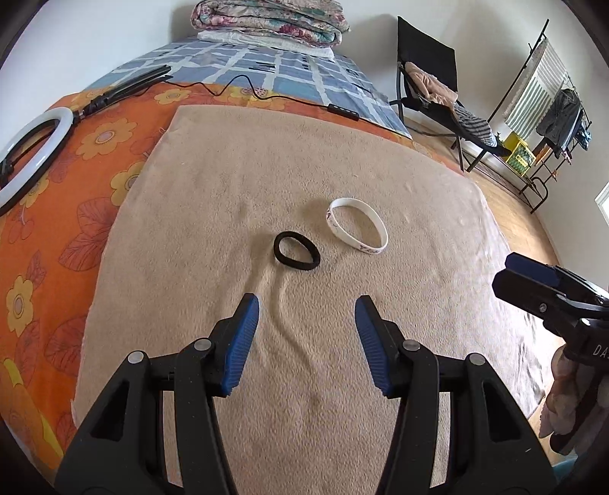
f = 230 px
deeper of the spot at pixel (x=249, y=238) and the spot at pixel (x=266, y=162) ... The spot at pixel (x=266, y=162).
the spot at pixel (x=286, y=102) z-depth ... 385 mm.
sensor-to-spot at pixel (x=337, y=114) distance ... 418 mm.
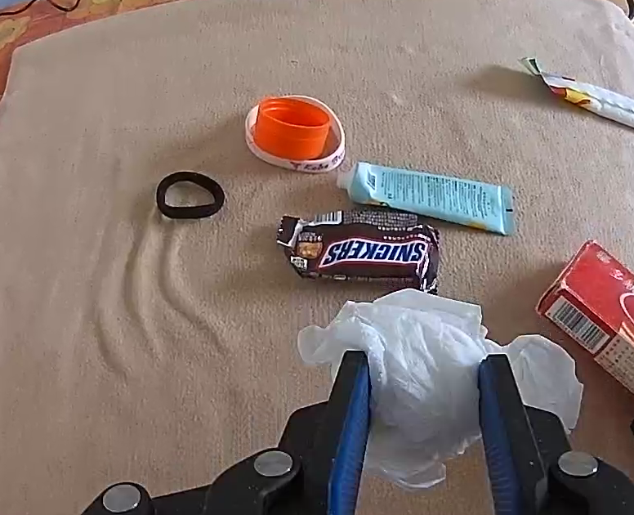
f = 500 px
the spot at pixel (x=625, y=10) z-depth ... 1101 mm.
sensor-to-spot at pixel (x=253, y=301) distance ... 255 mm.
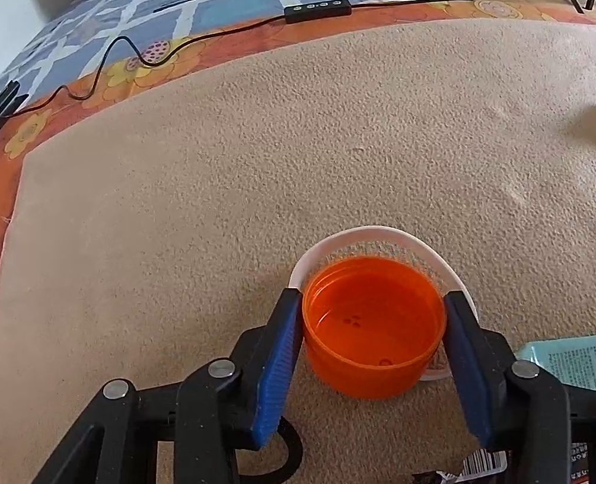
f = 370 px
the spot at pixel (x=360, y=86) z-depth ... 214 mm.
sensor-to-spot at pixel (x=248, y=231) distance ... 168 mm.
